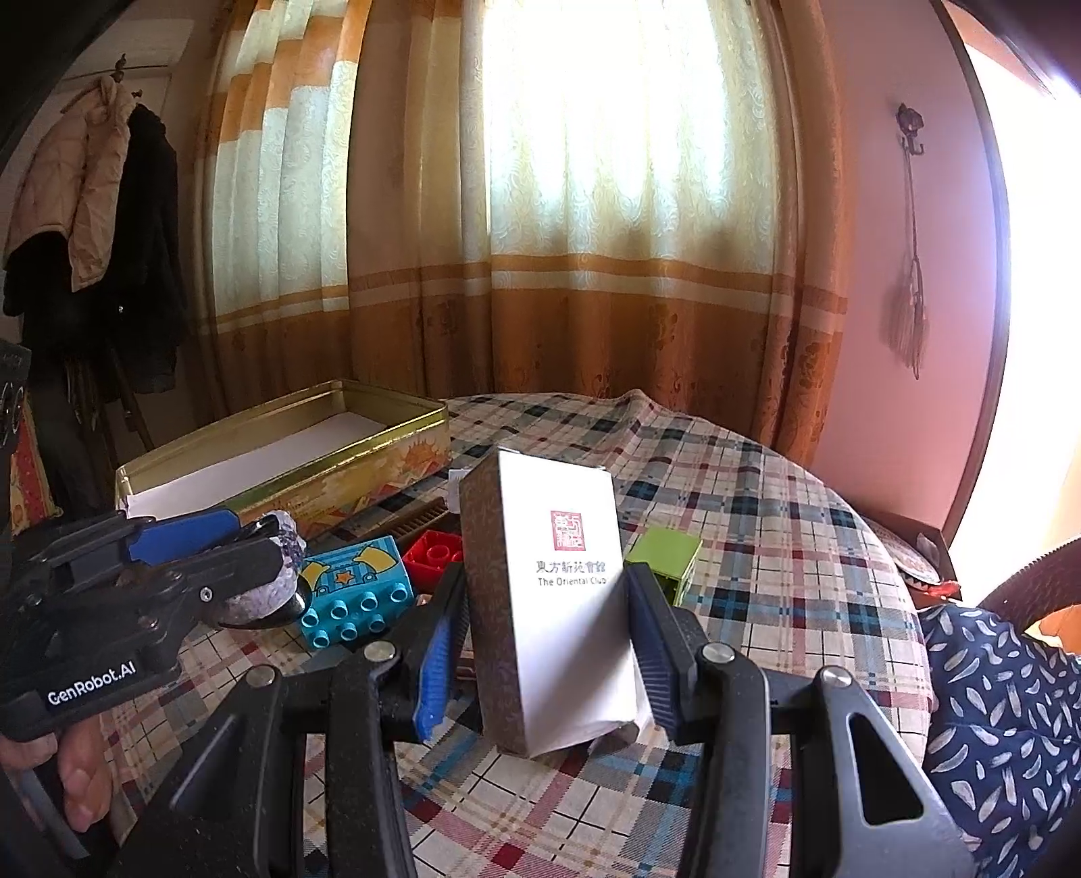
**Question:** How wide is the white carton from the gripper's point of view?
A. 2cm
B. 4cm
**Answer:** B.

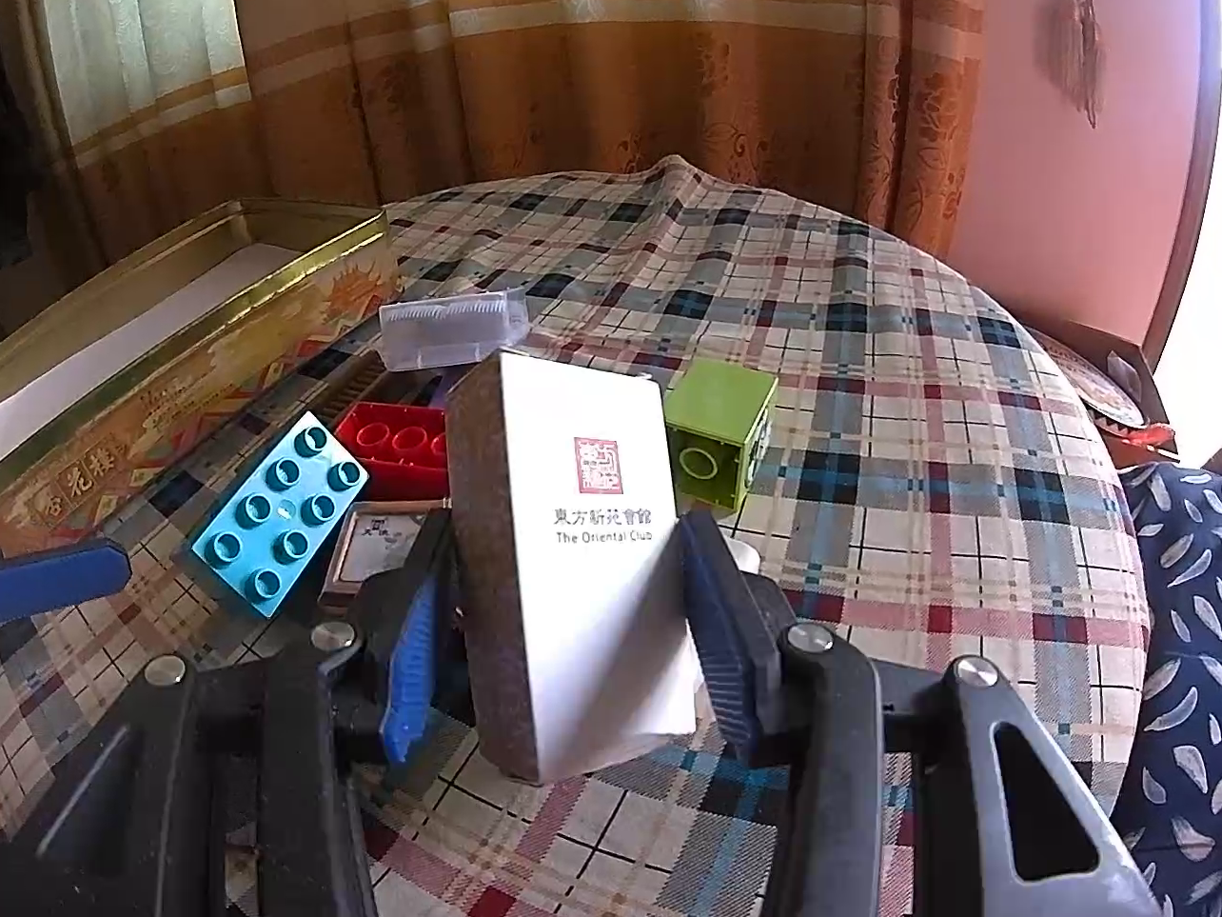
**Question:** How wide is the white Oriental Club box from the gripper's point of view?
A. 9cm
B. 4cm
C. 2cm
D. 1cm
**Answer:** B.

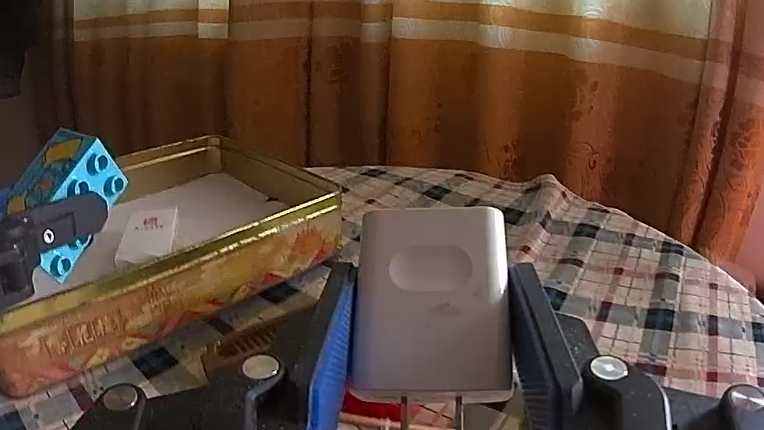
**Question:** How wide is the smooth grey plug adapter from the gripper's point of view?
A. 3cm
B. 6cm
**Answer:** A.

